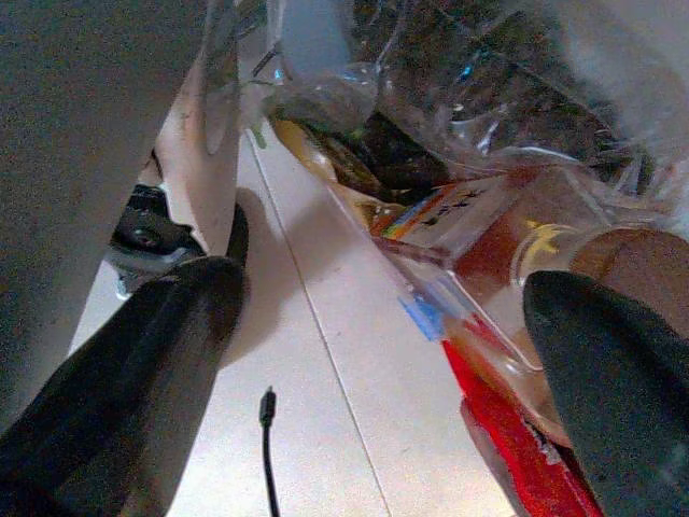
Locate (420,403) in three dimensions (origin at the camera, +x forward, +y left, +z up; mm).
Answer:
(528, -92, -182)

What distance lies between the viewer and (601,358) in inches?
2.93

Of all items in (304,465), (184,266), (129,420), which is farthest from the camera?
(304,465)

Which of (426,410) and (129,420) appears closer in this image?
(129,420)

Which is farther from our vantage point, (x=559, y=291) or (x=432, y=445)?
(x=432, y=445)

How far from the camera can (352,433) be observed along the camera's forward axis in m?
0.53

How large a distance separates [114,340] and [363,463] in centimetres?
52.6

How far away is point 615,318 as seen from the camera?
0.07m

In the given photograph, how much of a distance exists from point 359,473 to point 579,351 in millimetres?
512

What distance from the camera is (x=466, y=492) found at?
0.53m

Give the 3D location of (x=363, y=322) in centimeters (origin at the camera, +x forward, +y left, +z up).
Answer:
(53.2, -2.2, -8.4)

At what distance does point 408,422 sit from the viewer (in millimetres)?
528

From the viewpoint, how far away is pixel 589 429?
79 millimetres

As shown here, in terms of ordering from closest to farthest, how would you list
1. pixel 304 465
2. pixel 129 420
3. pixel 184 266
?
1. pixel 129 420
2. pixel 184 266
3. pixel 304 465

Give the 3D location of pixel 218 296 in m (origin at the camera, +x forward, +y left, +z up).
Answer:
(0.085, 0.025, -0.008)

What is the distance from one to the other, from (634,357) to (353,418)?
49.8 centimetres

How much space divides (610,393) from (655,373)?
0.036ft

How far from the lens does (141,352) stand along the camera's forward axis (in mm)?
63

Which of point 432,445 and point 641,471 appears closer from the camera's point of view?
point 641,471

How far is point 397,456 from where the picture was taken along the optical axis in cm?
52.8

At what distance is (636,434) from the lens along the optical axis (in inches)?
2.61

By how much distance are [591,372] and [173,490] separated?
76mm

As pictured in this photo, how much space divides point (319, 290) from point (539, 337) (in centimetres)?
44.2
